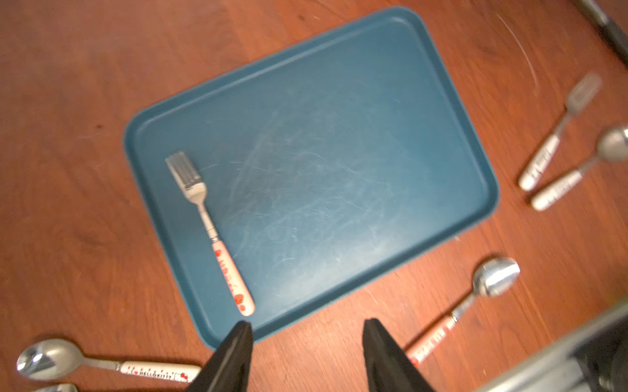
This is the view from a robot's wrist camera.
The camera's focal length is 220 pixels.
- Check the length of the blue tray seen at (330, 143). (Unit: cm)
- Best guess, 39.1 centimetres.
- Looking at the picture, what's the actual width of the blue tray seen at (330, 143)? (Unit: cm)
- Around 27.6 centimetres, I'd say.
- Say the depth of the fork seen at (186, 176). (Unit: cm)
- Looks like 24.6 centimetres.
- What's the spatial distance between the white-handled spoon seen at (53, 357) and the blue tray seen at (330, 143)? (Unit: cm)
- Roughly 35.9 centimetres in a straight line.
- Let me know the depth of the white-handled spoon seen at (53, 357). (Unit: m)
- Its depth is about 0.223 metres.
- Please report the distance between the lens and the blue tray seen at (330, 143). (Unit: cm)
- I'd say 26.4 centimetres.
